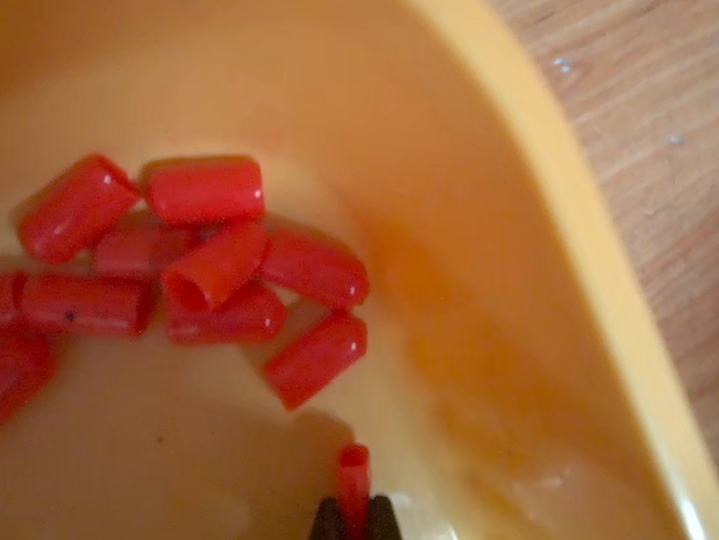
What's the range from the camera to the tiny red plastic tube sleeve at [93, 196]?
8.5 cm
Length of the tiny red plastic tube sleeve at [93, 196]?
2.3 cm
